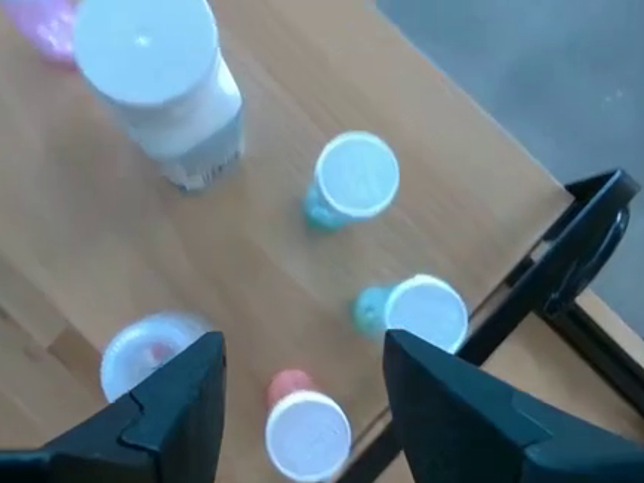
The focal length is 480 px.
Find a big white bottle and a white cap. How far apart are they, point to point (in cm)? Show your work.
Big white bottle: pixel (147, 52), depth ~ 12.7 cm
White cap: pixel (308, 437), depth ~ 14.5 cm
Difference in the image plane ~ 11.7 cm
Depth difference = 14.5 - 12.7 = 1.8 cm
Straight-line distance = sqrt(difference in the image plane**2 + depth difference**2) = sqrt(11.7**2 + 1.8**2) = 11.8 cm
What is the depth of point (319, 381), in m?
0.209
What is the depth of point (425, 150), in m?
0.213
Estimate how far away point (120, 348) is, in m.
0.144
